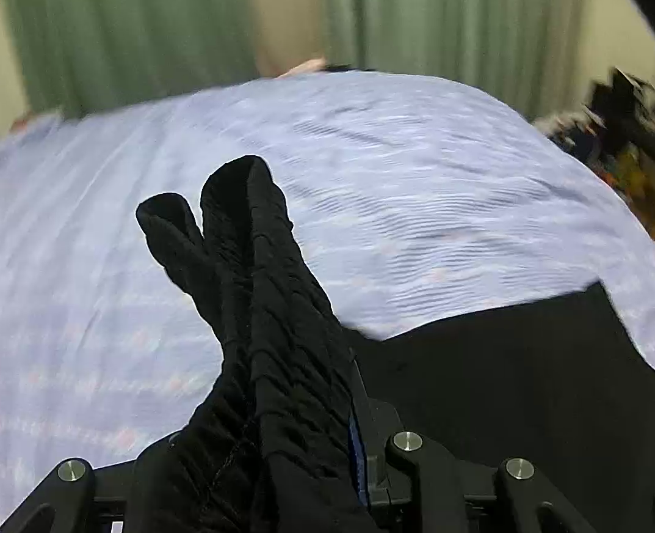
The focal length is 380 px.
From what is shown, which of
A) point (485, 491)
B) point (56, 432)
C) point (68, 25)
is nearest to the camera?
point (485, 491)

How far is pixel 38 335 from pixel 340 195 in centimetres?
41.9

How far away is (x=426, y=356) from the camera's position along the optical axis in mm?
309

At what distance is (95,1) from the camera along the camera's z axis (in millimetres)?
1346

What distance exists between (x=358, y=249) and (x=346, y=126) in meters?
0.409

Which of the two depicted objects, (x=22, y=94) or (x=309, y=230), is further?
(x=22, y=94)

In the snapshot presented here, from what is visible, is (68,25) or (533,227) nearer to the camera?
(533,227)

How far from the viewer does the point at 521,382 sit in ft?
0.934

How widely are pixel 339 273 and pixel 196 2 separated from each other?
187.4 cm

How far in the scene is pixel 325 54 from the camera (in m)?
1.750

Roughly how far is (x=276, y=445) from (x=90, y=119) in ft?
4.411

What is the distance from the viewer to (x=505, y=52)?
1.719 meters

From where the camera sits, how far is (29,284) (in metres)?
0.380

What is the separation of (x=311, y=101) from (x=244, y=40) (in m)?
1.171

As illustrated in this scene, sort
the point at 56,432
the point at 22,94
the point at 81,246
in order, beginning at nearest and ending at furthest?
the point at 56,432 → the point at 81,246 → the point at 22,94

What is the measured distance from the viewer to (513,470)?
0.064 m

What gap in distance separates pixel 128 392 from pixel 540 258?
1.560 ft

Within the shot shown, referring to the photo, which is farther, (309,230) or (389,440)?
(309,230)

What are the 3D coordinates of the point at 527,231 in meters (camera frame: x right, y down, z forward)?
(0.273, -0.048, 0.457)

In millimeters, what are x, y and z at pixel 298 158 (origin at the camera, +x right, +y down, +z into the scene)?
(-46, -180, 609)

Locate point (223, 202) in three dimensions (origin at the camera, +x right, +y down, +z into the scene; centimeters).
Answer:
(-4.8, -3.0, 17.0)

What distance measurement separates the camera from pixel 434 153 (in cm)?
61.9

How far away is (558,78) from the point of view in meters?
1.819
